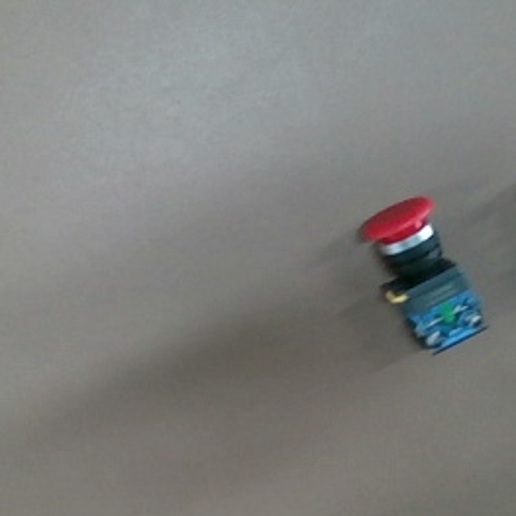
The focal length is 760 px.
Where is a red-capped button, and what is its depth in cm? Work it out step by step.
Position in the image: (403, 220)
Opposite edges: (363, 239), (432, 205)
Size in the image = sqrt((432 - 363)^2 + (239 - 205)^2) = 77 px
Actual size ≈ 3.8 cm
Depth = focal length * actual size / size in the image = 760 * 3.8 / 77 = 37.5 cm
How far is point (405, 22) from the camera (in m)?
0.394
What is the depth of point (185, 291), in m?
0.433
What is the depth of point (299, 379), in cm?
44.2
